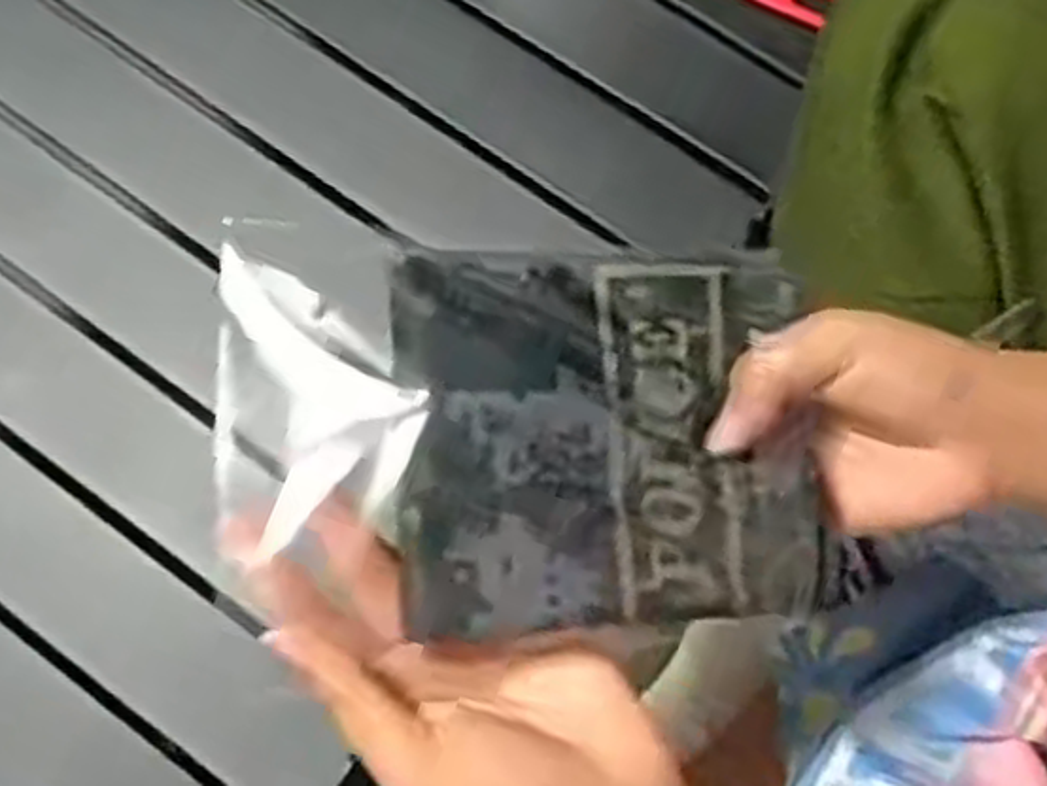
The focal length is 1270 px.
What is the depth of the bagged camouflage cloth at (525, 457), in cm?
39.0
